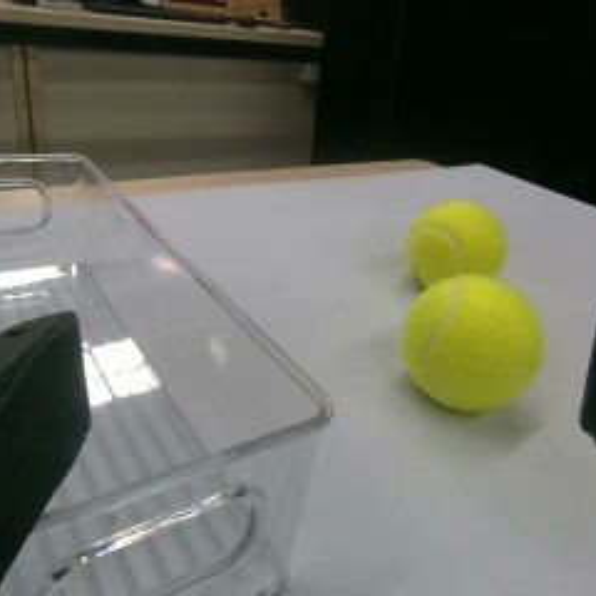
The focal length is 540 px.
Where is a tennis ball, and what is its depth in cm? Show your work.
Position in the image: (473, 336)
Edge pixels: (403, 343), (542, 343)
Span in pixels = 542 - 403 = 139 px
Actual span ≈ 6.2 cm
Distance from the camera = focal length * actual span / span in pixels = 540 * 6.2 / 139 = 24.1 cm
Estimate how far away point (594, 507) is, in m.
0.226
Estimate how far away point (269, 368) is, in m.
0.172
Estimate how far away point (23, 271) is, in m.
0.336
